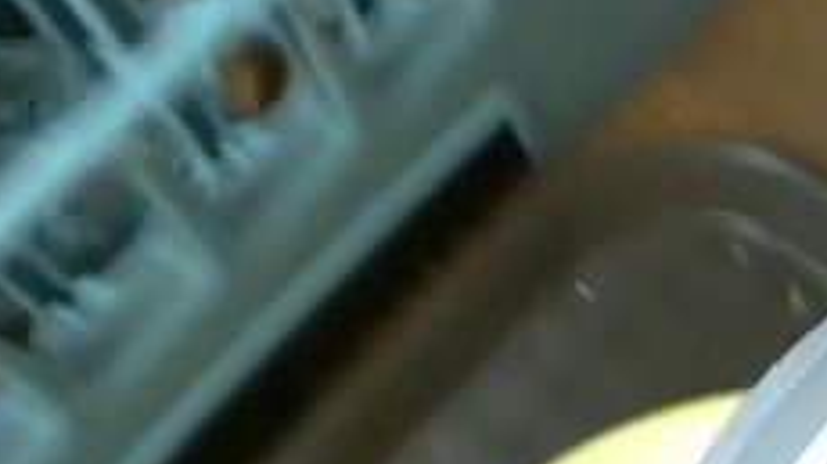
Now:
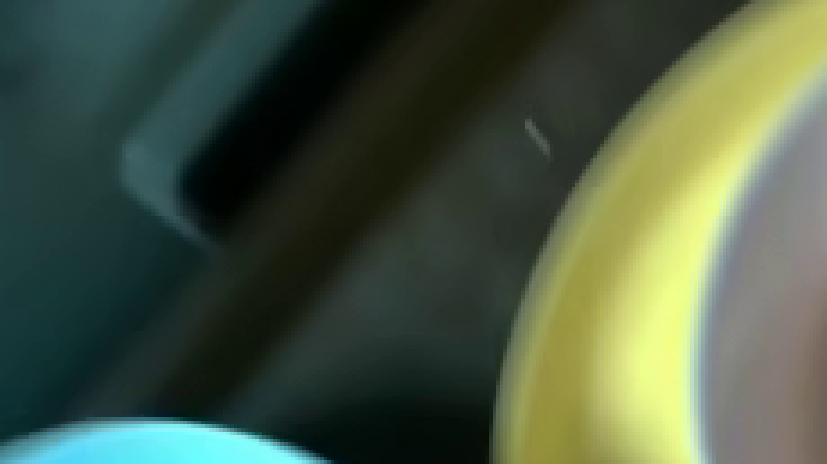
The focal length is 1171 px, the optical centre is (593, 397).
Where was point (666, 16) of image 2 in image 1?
[486, 451]
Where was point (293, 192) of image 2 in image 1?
out of view
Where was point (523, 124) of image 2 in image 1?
out of view
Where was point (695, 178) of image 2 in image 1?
out of view
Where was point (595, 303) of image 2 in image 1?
out of view
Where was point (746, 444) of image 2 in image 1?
out of view
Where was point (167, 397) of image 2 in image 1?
out of view
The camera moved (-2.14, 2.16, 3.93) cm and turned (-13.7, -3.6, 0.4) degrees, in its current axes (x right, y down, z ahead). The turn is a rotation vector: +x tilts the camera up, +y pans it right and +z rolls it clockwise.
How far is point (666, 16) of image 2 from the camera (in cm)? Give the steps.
Same point in image 1: (486, 451)
Lens distortion: small
Corrected for the turn = (486, 451) rotated by (13.7, 3.6, -0.4) degrees = (558, 169)
Shift in y = 169 - 16 = 153 px
Pixels from centre = 169 - 397 = -228 px
Depth = (focal length × move down - pixels from centre × move ahead) / shift = (1171 × 2.16 - (-228) × 3.93) / 153 = (2529.36 - (-896.04)) / 153 = 3425.4 / 153 = 22.4 cm
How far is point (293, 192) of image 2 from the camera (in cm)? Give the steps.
Same point in image 1: out of view, so can't triangulate
Estimated depth ≈ 22.0 cm
